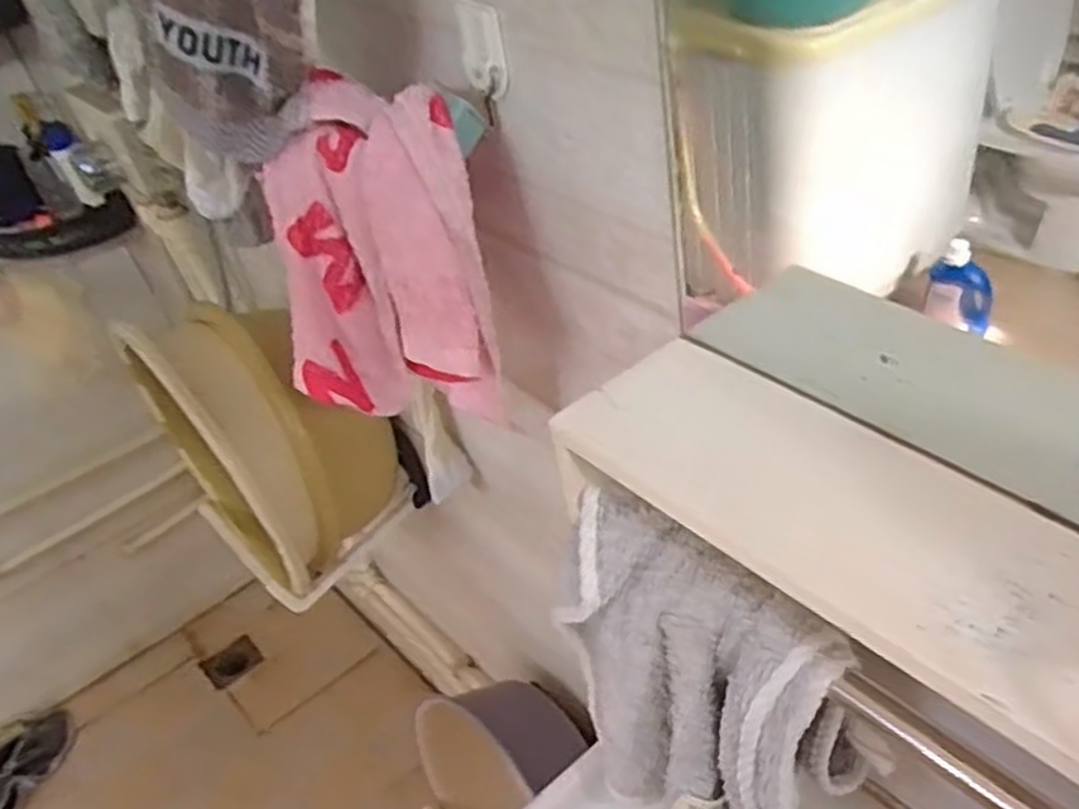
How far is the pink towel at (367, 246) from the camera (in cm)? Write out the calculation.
Edge pixels: (333, 72), (390, 416)
True size ≈ 21.5 cm
Apparent size = √((390 − 333)² + (416 − 72)²) = 349 px
Focal length ≈ 860 px
Depth = focal length × true size ÷ apparent size = 860 × 21.5 ÷ 349 = 53.0 cm
